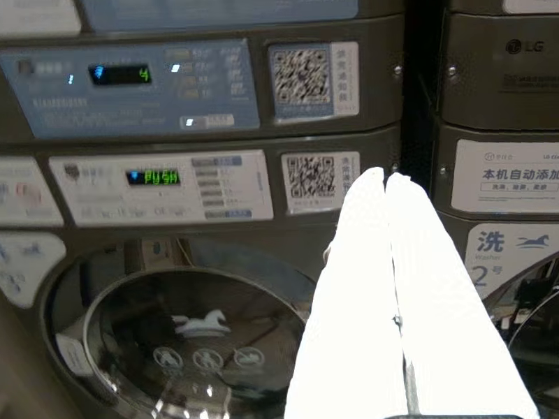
How far away from the viewer does the spot at (24, 106) sit? Tell me briefly.
Answer: Roughly 58.1 cm from the viewpoint.
If you measured from the camera, would the spot at (484, 167) or the spot at (149, 372) be closer? Answer in a sentence.
Answer: The spot at (484, 167) is closer.
Find the distance between the spot at (146, 390) and the camera. Tell me briefly.
Answer: Estimated at 92.9 cm.
i need the depth for the spot at (109, 416)
Answer in a sentence.
Answer: Its depth is about 97.0 cm.
Find the distance between the spot at (488, 111) and the camera. Answer in a sentence.
Answer: The camera is 51.3 cm from the spot at (488, 111).
